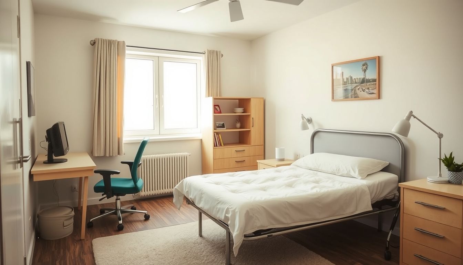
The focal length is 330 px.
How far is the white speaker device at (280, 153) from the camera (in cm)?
469.9
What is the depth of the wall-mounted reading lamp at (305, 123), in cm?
433.2
